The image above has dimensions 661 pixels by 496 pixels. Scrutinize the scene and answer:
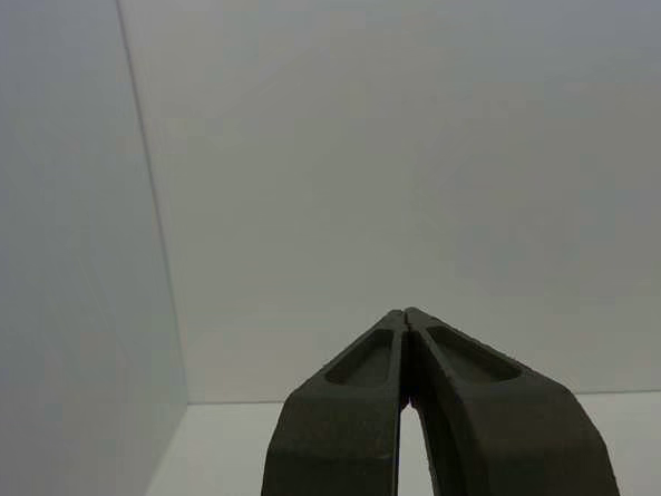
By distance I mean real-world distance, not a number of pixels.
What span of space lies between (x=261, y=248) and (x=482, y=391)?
47.5cm

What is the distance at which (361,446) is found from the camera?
0.233 feet

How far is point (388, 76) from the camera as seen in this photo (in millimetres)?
473

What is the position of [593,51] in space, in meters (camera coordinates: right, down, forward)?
(0.258, -0.193, 0.449)

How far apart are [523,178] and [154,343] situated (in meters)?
0.431

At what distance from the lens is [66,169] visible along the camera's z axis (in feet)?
1.342

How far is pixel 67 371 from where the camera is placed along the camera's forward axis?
407mm

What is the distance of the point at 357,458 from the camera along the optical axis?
70 millimetres

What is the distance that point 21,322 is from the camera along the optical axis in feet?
1.192

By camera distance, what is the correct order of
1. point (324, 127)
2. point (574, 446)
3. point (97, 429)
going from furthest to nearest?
1. point (324, 127)
2. point (97, 429)
3. point (574, 446)

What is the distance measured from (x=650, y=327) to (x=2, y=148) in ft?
2.151

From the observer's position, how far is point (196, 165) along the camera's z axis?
0.519 meters

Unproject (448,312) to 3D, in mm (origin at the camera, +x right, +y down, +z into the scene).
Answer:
(139, 76, 554)

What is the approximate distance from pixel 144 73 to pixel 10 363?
292mm

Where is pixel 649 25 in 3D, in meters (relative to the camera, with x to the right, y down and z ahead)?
(0.308, -0.216, 0.437)

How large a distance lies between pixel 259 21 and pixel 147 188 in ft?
0.674

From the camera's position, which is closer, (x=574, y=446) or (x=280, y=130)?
(x=574, y=446)

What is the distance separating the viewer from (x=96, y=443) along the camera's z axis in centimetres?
43.9

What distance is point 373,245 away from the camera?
0.534 metres

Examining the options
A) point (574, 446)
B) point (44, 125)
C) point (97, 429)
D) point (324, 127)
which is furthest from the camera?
point (324, 127)

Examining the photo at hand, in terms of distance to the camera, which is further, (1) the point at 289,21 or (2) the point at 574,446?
(1) the point at 289,21

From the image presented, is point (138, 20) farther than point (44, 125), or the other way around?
point (138, 20)

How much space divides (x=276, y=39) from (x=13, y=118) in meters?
0.232
